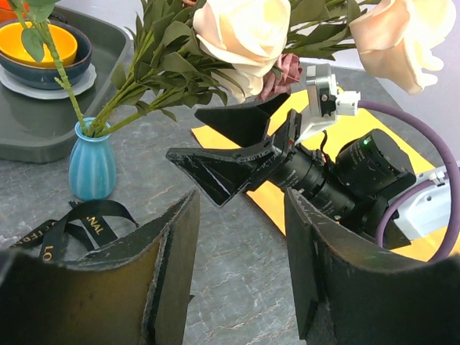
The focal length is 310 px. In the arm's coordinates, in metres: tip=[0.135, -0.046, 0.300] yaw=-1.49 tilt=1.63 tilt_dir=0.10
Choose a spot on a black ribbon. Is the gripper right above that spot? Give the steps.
Black ribbon: at (48, 234)
Where the gripper would land: (160, 339)
Offset right in the image ≈ -0.154 m
Offset up in the image ≈ 0.095 m
Image right, in the arm's axes = (cos(yaw), sin(yaw)) = (cos(-1.49), sin(-1.49)) = (0.081, -0.997)
Image up, in the arm's axes = (-sin(yaw), cos(yaw)) = (0.997, 0.081)
Move = offset right × image right + offset up × image up = -0.154 × (0.081, -0.997) + 0.095 × (0.997, 0.081) = (0.082, 0.161) m
New position = tip + move = (0.135, -0.046) + (0.082, 0.161) = (0.217, 0.115) m
Length of the move = √(0.082² + 0.161²) = 0.181 m
Lined up (within 0.02 m)? 0.181 ≥ 0.02, so no
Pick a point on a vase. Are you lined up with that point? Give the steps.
Vase: at (93, 170)
Where the gripper would land: (160, 339)
Offset right in the image ≈ -0.121 m
Offset up in the image ≈ 0.158 m
Image right, in the arm's axes = (cos(yaw), sin(yaw)) = (cos(-1.49), sin(-1.49)) = (0.081, -0.997)
Image up, in the arm's axes = (-sin(yaw), cos(yaw)) = (0.997, 0.081)
Move = offset right × image right + offset up × image up = -0.121 × (0.081, -0.997) + 0.158 × (0.997, 0.081) = (0.148, 0.133) m
New position = tip + move = (0.135, -0.046) + (0.148, 0.133) = (0.283, 0.087) m
Length of the move = √(0.148² + 0.133²) = 0.199 m
Lined up (within 0.02 m)? 0.199 ≥ 0.02, so no
